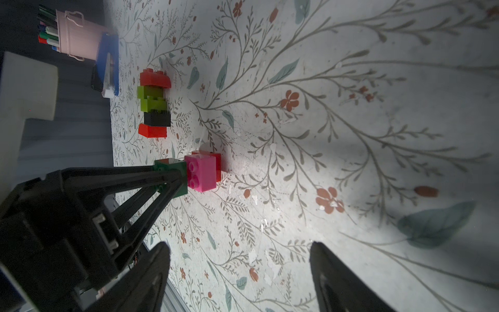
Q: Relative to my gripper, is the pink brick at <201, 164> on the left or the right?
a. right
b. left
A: b
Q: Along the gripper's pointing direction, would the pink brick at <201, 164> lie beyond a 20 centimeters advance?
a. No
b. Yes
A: a
